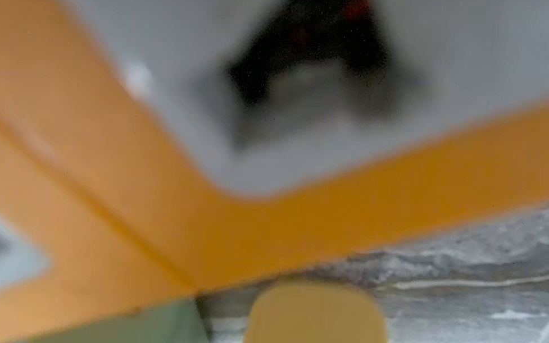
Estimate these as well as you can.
Prompt: Tell me how far into the scene point (337, 305) sits, measured from the camera. Answer in inches.
Response: Point (337, 305) lies at roughly 2.9 inches from the camera.

Prompt: Please report the distance between the lens and point (331, 320). Answer in inches.
Response: From where the picture was taken, point (331, 320) is about 2.8 inches away.

Prompt: Which sits in front relative to the camera, point (236, 325) or point (538, 215)?
Response: From the camera's viewpoint, the closer of point (236, 325) and point (538, 215) is point (538, 215).

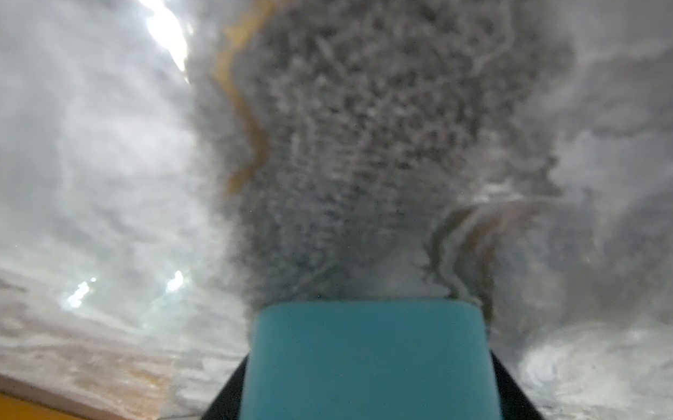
Prompt: Tell me how far into the scene point (539, 242) sits, measured from the camera. Answer in inches.
Response: Point (539, 242) lies at roughly 2.4 inches from the camera.

Prompt: Please report the distance between the lens and point (264, 327). Answer in inches.
Response: From where the picture was taken, point (264, 327) is about 3.1 inches away.

Prompt: Which sits in front relative to the camera, point (42, 193) or point (666, 388)?
Response: From the camera's viewpoint, the closer of point (42, 193) and point (666, 388) is point (42, 193).

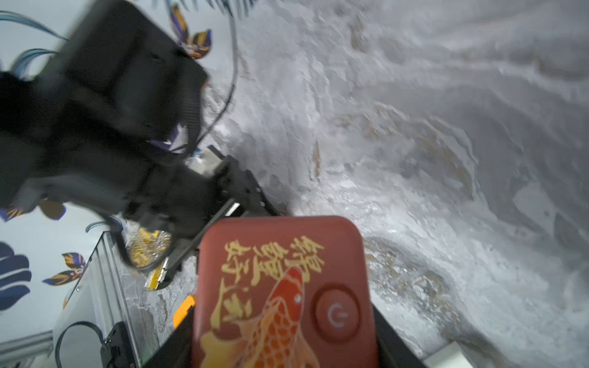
Prompt: Tell me how far into the scene point (448, 62) sits, measured from the camera. Answer in inches.
Response: Point (448, 62) lies at roughly 8.2 inches from the camera.

Prompt: Please report the distance between the lens and point (379, 259). Answer in inches.
Response: From where the picture was taken, point (379, 259) is about 8.0 inches away.

Prompt: Which sits in front relative to the camera, point (441, 75) or point (492, 168)?
Response: From the camera's viewpoint, the closer of point (441, 75) and point (492, 168) is point (492, 168).

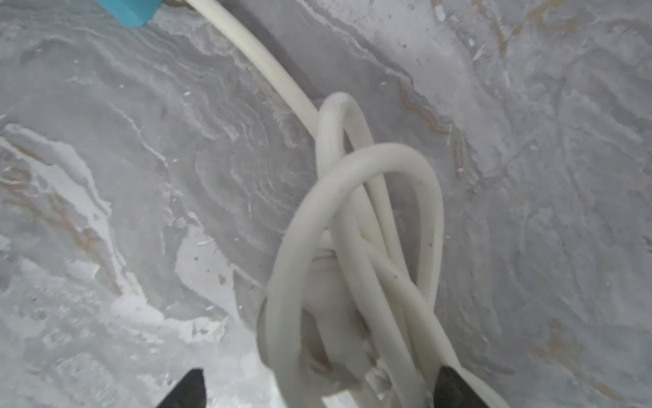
Prompt: Tell me how far into the scene point (401, 110) sits, measured from the camera. Answer in inches.
Response: Point (401, 110) lies at roughly 4.9 inches from the camera.

Prompt: Please report the distance between the lens and point (14, 90). Answer in inches.
Response: From where the picture was taken, point (14, 90) is about 5.3 inches away.

